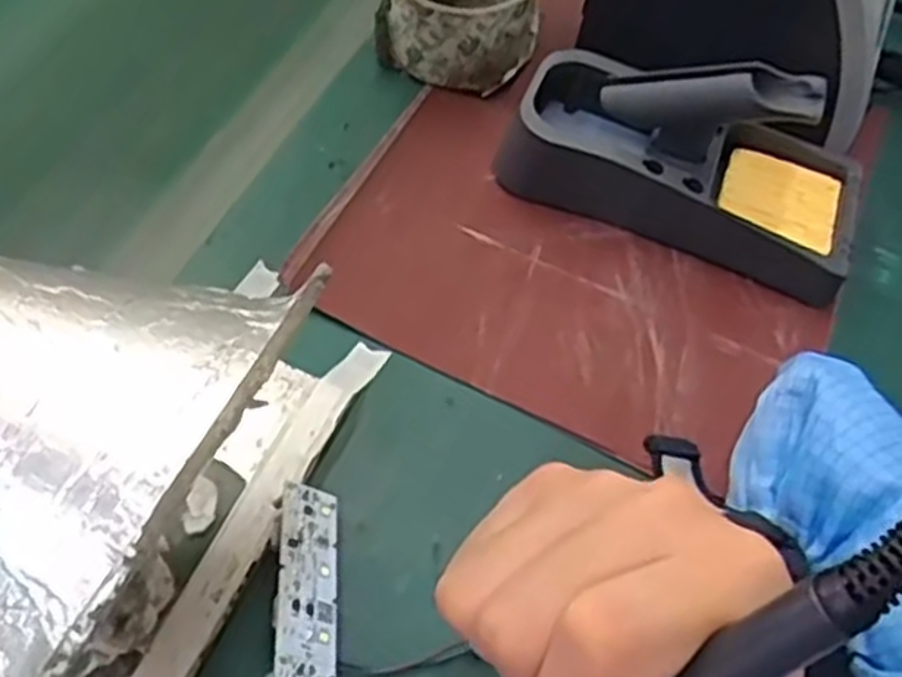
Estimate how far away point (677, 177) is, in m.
0.41
